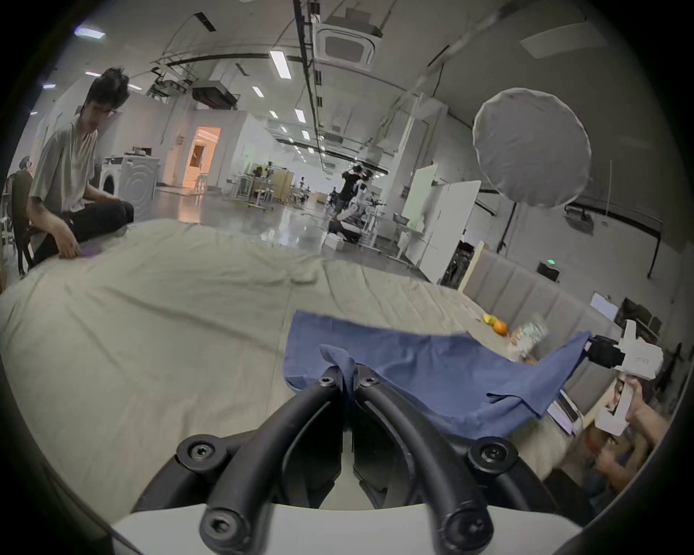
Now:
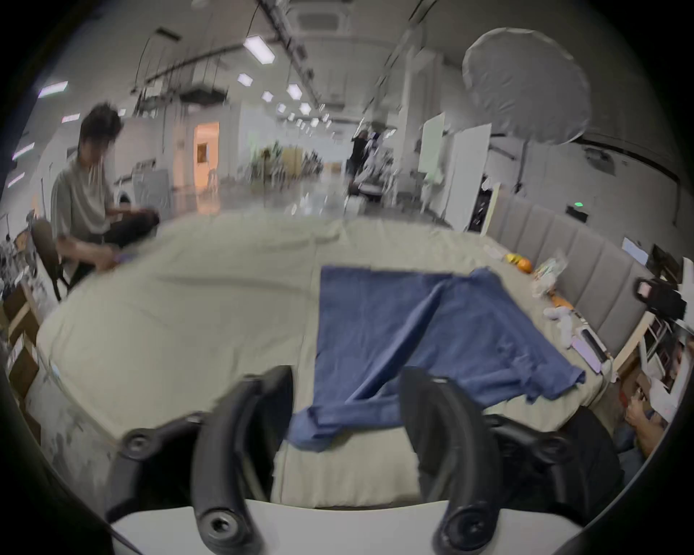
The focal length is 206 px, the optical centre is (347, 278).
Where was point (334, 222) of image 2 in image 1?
[313, 261]
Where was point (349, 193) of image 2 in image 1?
[329, 228]
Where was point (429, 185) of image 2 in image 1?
[409, 232]
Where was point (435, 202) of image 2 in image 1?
[412, 250]
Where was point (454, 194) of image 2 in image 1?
[432, 244]
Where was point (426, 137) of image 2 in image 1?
[415, 184]
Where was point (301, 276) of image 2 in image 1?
[270, 326]
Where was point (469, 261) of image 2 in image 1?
[448, 322]
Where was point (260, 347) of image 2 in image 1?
[216, 414]
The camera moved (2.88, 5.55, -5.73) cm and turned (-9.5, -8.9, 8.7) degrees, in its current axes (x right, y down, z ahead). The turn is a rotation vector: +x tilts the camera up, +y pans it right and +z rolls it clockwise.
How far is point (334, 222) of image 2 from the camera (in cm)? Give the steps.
Same point in image 1: (313, 261)
Lens distortion: small
Without the rotation = (313, 261) rotated by (9.5, 8.9, -8.7) degrees = (340, 229)
Disparity in y = 229 − 222 = 7 px, too small to triangulate
Depth ≈ 95.5 cm
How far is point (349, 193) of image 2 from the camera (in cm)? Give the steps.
Same point in image 1: (329, 228)
Lens distortion: small
Without the rotation = (329, 228) rotated by (9.5, 8.9, -8.7) degrees = (350, 191)
Disparity in y = 191 − 193 = -2 px, too small to triangulate
Depth ≈ 397.7 cm
